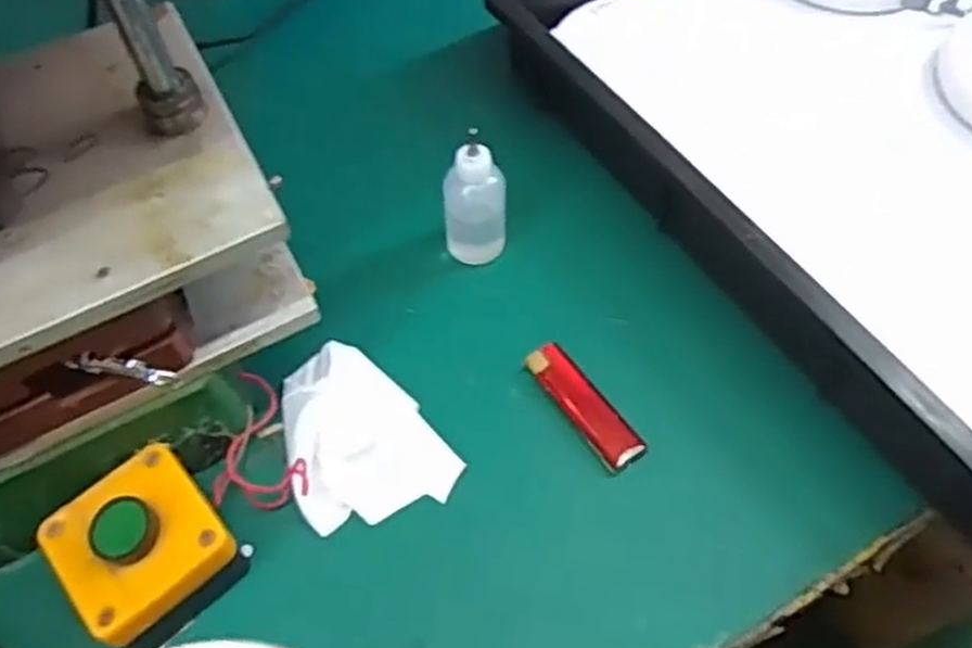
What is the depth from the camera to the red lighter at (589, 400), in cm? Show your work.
Edges: (535, 349), (632, 462)
Actual size across the line of sight ~ 8.2 cm
Size in pixels = sqrt((632 - 535)**2 + (462 - 349)**2) = 149 px
Focal length ~ 850 px
Distance = focal length * actual size / size in pixels = 850 * 8.2 / 149 = 46.8 cm
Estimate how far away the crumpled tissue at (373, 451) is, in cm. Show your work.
Edges: (322, 346), (445, 502)
Actual size across the line of sight ~ 10.9 cm
Size in pixels = sqrt((445 - 322)**2 + (502 - 346)**2) = 199 px
Distance = focal length * actual size / size in pixels = 850 * 10.9 / 199 = 46.6 cm
